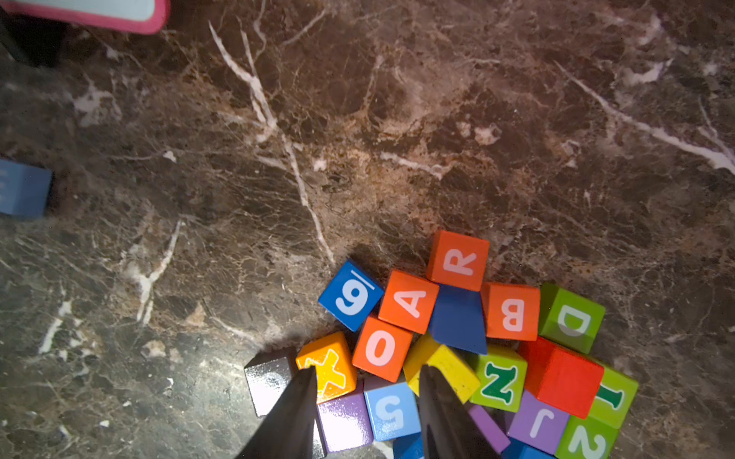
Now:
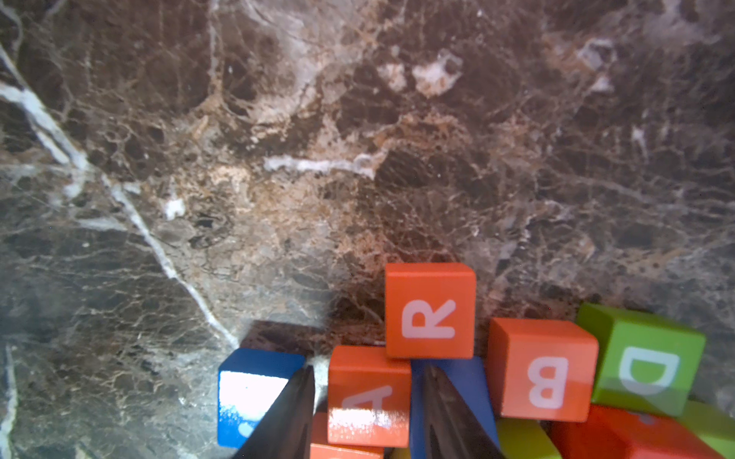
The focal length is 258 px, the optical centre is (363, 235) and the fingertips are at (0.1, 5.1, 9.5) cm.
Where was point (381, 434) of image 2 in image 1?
[416, 325]
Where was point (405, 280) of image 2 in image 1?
[451, 236]
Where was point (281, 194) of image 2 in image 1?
[385, 174]
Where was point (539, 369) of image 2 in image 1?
[508, 306]
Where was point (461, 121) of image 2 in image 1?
[495, 162]
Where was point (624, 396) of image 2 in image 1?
[559, 334]
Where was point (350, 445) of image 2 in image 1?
[391, 323]
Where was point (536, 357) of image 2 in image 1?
[507, 298]
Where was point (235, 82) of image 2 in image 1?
[376, 107]
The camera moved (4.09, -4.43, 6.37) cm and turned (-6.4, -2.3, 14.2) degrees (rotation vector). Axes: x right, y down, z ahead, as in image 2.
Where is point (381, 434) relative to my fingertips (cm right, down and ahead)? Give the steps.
In image 1: (416, 325)
Lens distortion: small
Corrected for the turn = (416, 325) rotated by (6.4, 2.3, -14.2) degrees = (442, 278)
Disparity in y = 278 − 434 = -156 px
Pixels from centre = 278 − 235 = 43 px
Depth = (focal length × move down − pixels from centre × move ahead) / disparity = (258 × (-4.43) − 43 × 6.37) / (-156) = (-1142.94 − 273.91) / (-156) = -1416.85 / (-156) = 9.1 cm
Right of the camera ≈ 0.6 cm
Down from the camera ≈ 6.5 cm
From the fingertips = (right, down, depth) − fingertips = (0.6, 6.5, 9.1) − (0.1, 5.1, 9.5) = (0.5, 1.4, -0.4) cm
Would the fingertips close on that exact spot? maybe
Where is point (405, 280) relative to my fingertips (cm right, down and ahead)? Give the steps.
In image 1: (451, 236)
Lens distortion: small
Corrected for the turn = (451, 236) rotated by (6.4, 2.3, -14.2) degrees = (458, 184)
Disparity in y = 184 − 280 = -96 px
Pixels from centre = 184 − 235 = -51 px
Depth = (focal length × move down − pixels from centre × move ahead) / disparity = (258 × (-4.43) − (-51) × 6.37) / (-96) = (-1142.94 − (-324.87)) / (-96) = -818.07 / (-96) = 8.5 cm
Right of the camera = (x − centre x) × depth / focal length = (405 − 363) × 8.5 / 258 = 1.4 cm
Down from the camera = (y − centre y) × depth / focal length = (280 − 235) × 8.5 / 258 = 1.5 cm
From the fingertips = (right, down, depth) − fingertips = (1.4, 1.5, 8.5) − (0.1, 5.1, 9.5) = (1.3, -3.6, -1.0) cm
Would the fingertips close on that exact spot? no
